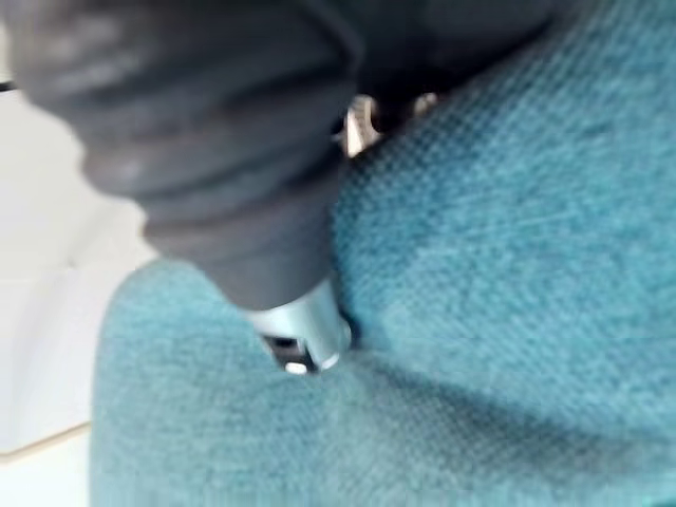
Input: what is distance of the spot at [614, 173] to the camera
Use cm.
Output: approx. 6.2 centimetres
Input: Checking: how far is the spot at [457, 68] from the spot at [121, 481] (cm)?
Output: approx. 21.0 centimetres
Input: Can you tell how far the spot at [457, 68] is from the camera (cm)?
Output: approx. 6.5 centimetres
